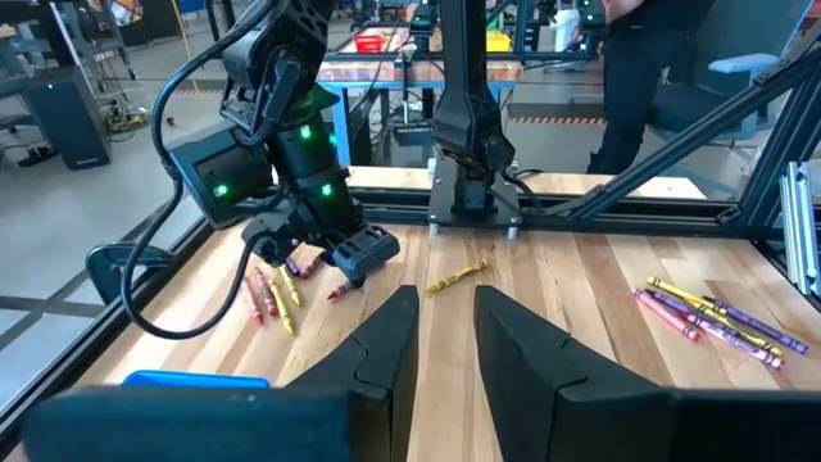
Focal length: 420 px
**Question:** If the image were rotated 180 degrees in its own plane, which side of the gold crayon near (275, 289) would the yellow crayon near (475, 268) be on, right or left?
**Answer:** left

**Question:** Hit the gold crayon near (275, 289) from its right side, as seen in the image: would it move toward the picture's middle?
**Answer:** no

